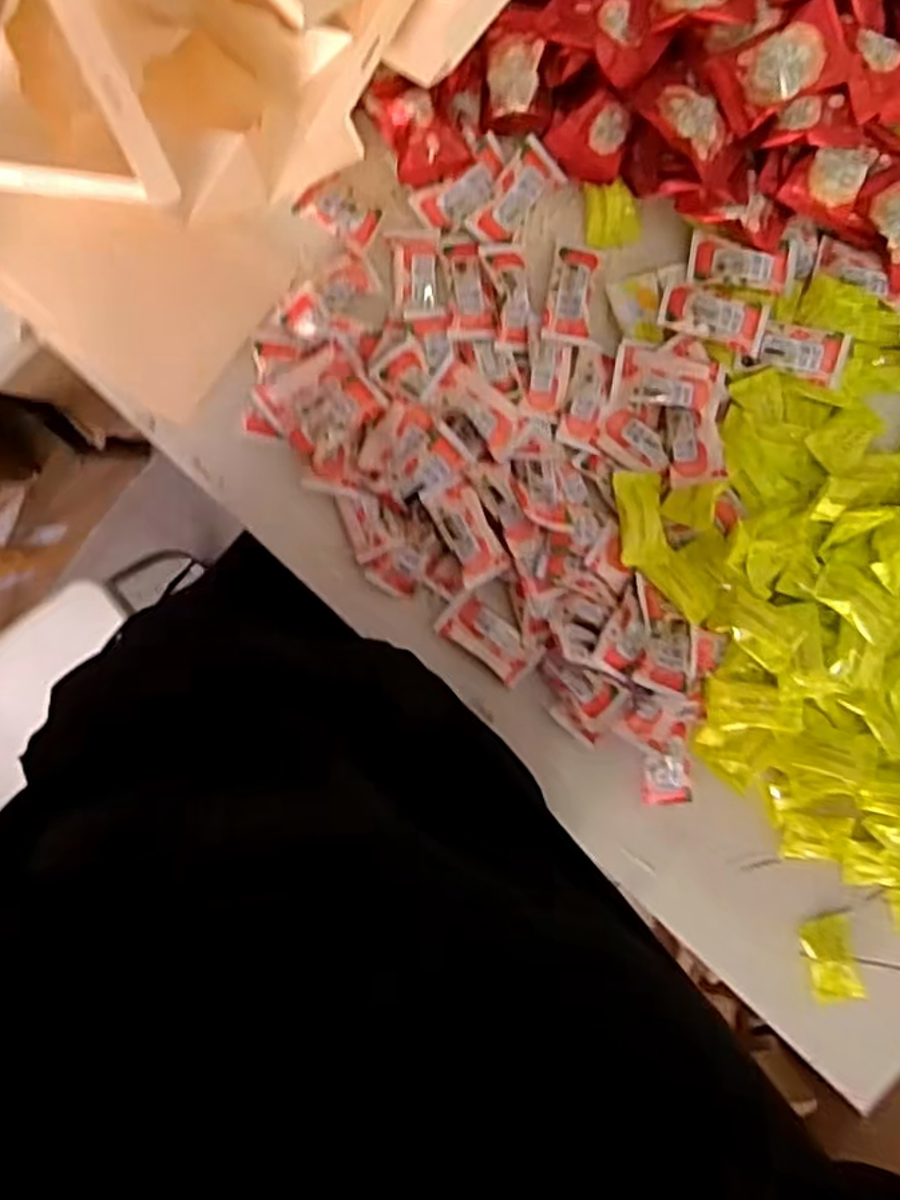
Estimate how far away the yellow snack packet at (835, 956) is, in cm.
64.1
